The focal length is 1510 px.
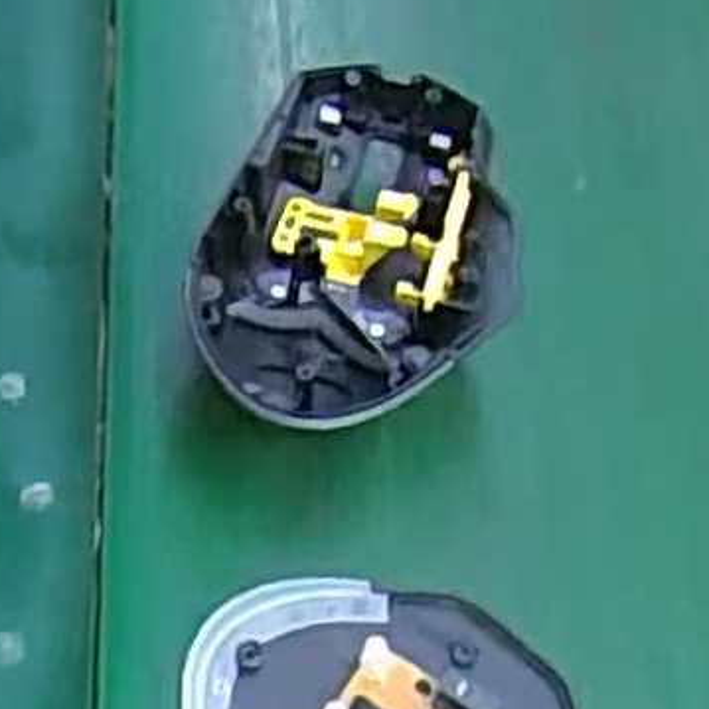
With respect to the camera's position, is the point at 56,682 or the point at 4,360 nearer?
the point at 56,682

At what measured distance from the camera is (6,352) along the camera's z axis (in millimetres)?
378

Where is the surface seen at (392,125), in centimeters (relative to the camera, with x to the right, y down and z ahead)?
(1.0, -6.2, 40.8)

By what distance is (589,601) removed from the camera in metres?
0.359

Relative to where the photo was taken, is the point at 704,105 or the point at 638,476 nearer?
the point at 638,476

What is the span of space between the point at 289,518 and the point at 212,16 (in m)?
0.175

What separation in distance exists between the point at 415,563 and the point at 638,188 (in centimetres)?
14.3

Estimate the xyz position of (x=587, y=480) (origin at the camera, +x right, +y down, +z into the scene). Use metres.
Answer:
(0.057, 0.031, 0.378)

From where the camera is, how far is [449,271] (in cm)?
36.3

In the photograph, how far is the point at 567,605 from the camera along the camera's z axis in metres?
0.358

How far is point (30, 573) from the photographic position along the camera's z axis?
0.345 meters

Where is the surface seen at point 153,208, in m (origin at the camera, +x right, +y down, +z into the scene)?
(-0.057, -0.041, 0.420)

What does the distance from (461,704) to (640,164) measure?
186mm

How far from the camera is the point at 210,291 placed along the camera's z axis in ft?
1.163

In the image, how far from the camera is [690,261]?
1.407 feet

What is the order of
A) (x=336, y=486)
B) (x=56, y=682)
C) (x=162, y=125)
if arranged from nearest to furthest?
(x=56, y=682)
(x=336, y=486)
(x=162, y=125)

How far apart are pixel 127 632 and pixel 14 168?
13.9 cm

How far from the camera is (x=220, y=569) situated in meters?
0.351

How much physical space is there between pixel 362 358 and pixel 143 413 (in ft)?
0.187

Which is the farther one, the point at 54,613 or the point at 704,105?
the point at 704,105

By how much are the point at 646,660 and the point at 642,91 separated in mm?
185

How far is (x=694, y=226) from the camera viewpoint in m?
0.436

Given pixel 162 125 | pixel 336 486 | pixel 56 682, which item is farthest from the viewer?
pixel 162 125
